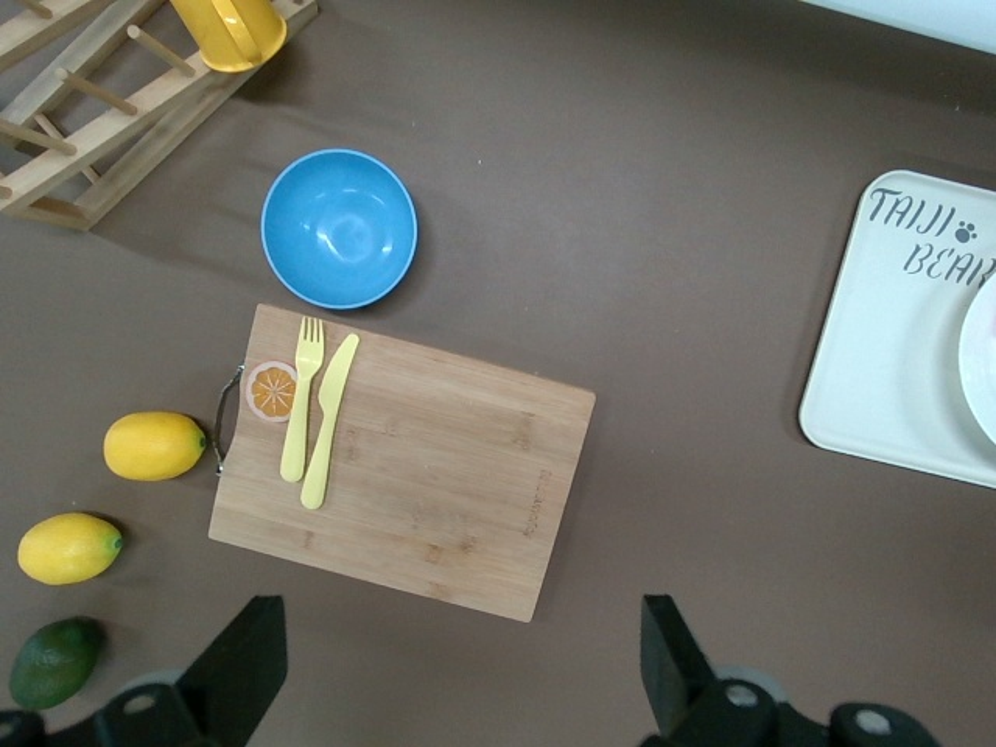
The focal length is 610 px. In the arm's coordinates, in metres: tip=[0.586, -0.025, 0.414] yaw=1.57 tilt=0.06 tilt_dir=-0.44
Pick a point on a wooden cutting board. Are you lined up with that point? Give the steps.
Wooden cutting board: at (458, 450)
Spot straight below the gripper: (504, 383)
Gap right in the picture ≈ -0.045 m
Gap up in the picture ≈ -0.063 m
Picture right, in the arm's axes = (cos(yaw), sin(yaw)) = (cos(1.57), sin(1.57)) = (0.001, 1.000)
Picture up, in the arm's axes = (-sin(yaw), cos(yaw)) = (-1.000, 0.001)
Move = gap right × picture right + gap up × picture up = -0.045 × (0.001, 1.000) + (-0.063) × (-1.000, 0.001) = (0.063, -0.045) m
Target = tip + move = (0.586, -0.025) + (0.063, -0.045) = (0.649, -0.070) m
Distance to move = √(0.063² + (-0.045)²) = 0.077 m
Lined up (within 0.02 m)? 0.077 ≥ 0.02, so no
